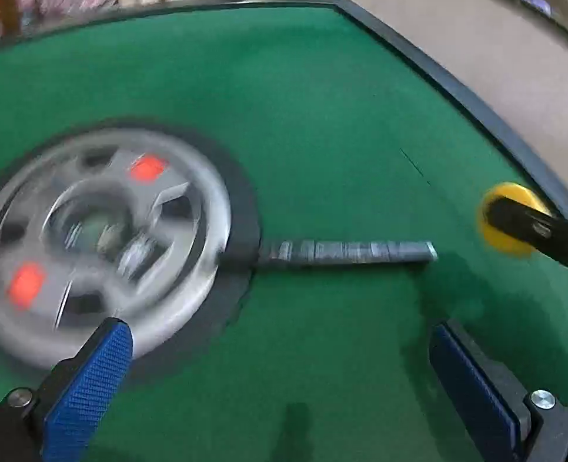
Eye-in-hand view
Operator: how far away is the spot at pixel (453,16) from the camera in this shot
Round it. Tell me briefly.
Robot: Depth: 97 centimetres.
Operator: Please compute the straight-line distance between the spot at pixel (453,16) and the spot at pixel (474,236). Round it. Tell me briefly.
Robot: About 111 centimetres, straight-line.
Operator: Find the depth of the spot at pixel (87,362). Round it. Tell me briefly.
Robot: Around 8 centimetres.
Operator: am i right that the spot at pixel (474,236) is further from camera than the spot at pixel (293,283)
Robot: yes
Operator: The spot at pixel (517,419) is how far from the camera? Round it. Tell me briefly.
Robot: Close to 6 centimetres.
Operator: Where along the depth axis is the spot at pixel (500,28), counting from the camera? Round it. Answer in a sentence.
Robot: It's about 83 centimetres away.
